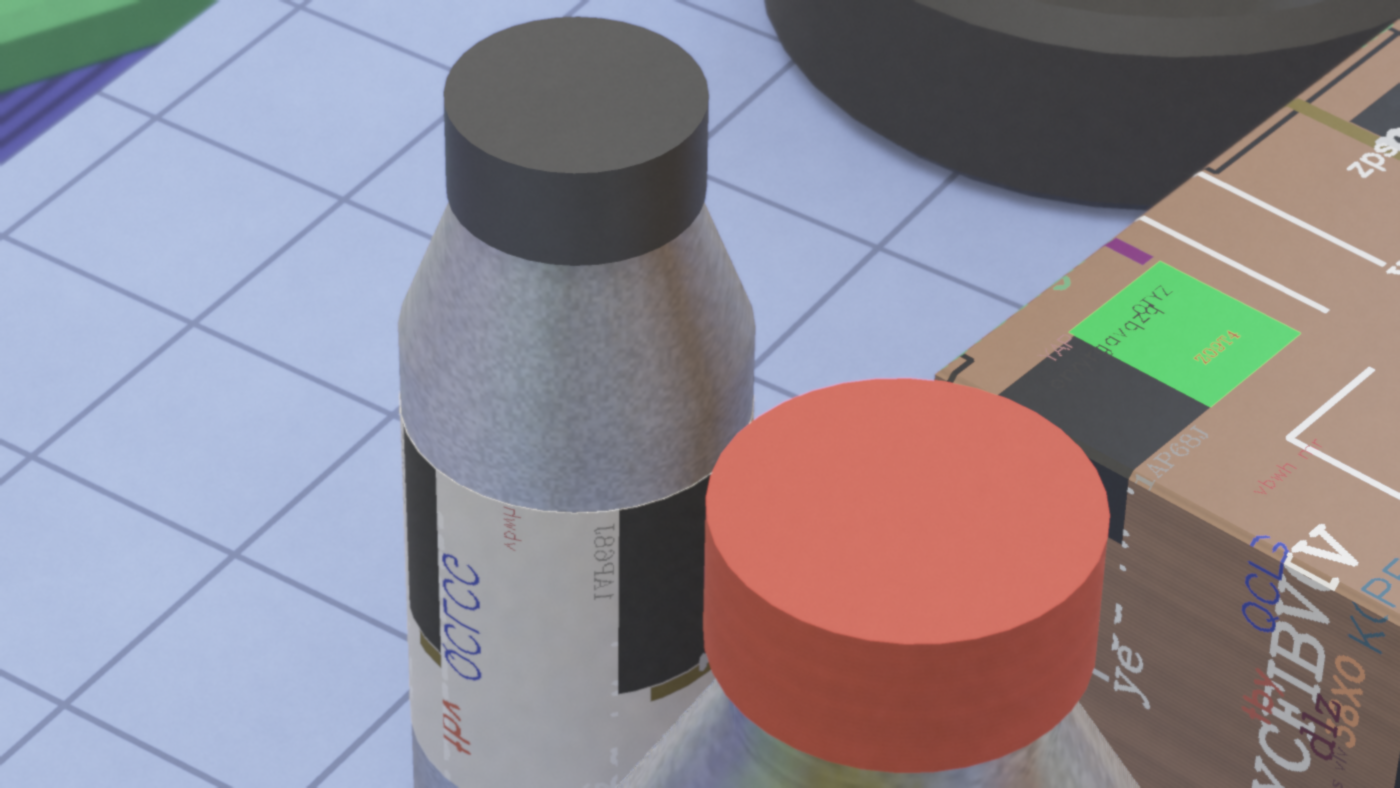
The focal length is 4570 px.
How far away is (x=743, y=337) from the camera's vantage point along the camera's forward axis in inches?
20.91

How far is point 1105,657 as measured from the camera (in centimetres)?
50.1

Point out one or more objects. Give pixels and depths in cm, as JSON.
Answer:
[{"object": "bottle", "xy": [565, 409], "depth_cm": 51.9}]

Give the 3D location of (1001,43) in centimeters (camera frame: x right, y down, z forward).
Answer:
(4.4, -5.1, 66.2)

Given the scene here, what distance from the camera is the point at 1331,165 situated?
0.53m

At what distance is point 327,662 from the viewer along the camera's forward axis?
0.60 meters

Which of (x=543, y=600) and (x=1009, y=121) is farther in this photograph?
(x=1009, y=121)

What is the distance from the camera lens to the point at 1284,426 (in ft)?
1.61

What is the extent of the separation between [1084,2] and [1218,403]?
177 mm

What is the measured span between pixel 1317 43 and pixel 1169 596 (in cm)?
19.0

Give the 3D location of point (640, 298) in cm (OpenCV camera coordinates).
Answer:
(-0.7, -1.1, 51.6)

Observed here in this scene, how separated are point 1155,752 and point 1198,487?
0.04m

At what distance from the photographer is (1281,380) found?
49.6 cm

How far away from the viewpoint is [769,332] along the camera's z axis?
2.154 feet

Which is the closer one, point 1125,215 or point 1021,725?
point 1021,725

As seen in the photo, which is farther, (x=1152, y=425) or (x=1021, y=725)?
(x=1152, y=425)

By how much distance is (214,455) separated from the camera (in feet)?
2.08

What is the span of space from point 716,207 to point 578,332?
16.5 cm
